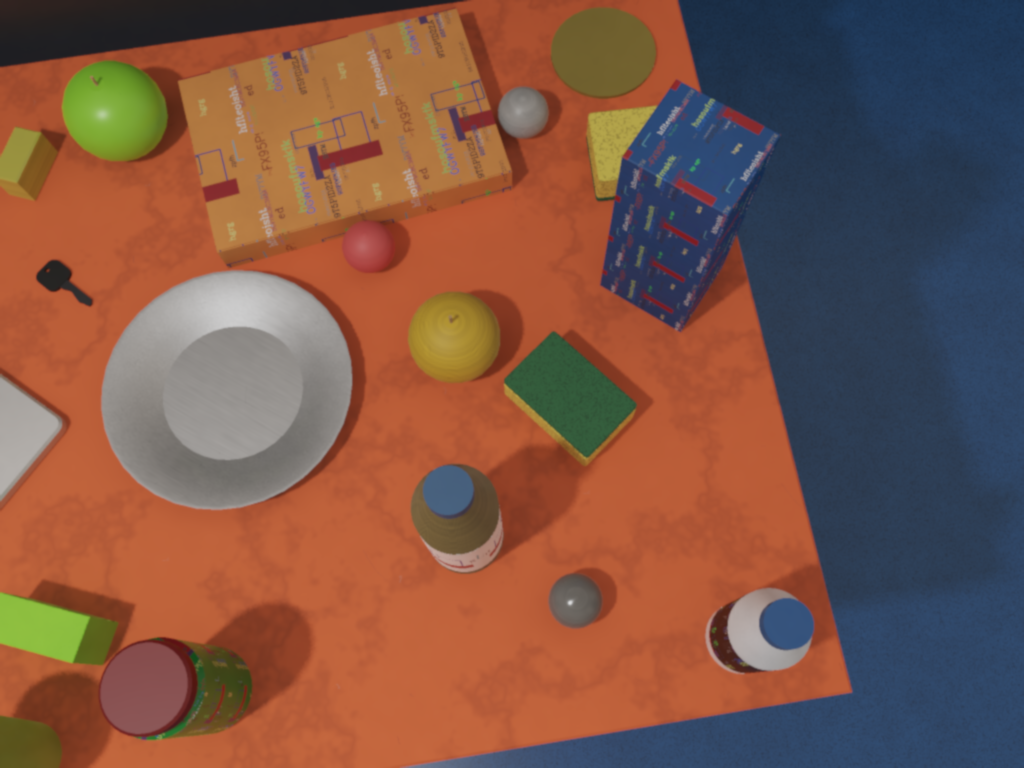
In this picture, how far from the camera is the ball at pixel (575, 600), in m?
0.693

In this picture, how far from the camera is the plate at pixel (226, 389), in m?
0.784

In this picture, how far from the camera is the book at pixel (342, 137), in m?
0.821

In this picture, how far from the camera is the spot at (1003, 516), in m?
1.586

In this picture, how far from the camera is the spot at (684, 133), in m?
0.622

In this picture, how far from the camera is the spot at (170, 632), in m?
0.730

